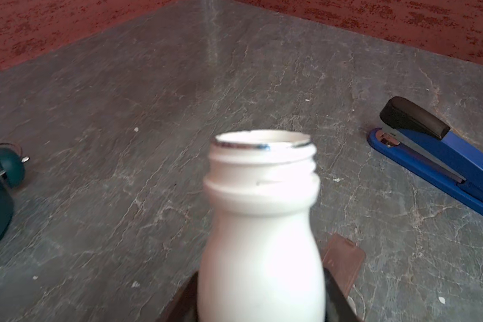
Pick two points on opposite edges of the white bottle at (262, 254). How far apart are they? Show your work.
Real span ≈ 2.9 cm
Opposite edges: (203, 254), (319, 254)
Apparent span = 319 − 203 = 116 px
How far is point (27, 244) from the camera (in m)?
0.245
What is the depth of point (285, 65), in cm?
49.2
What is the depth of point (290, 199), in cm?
6.3
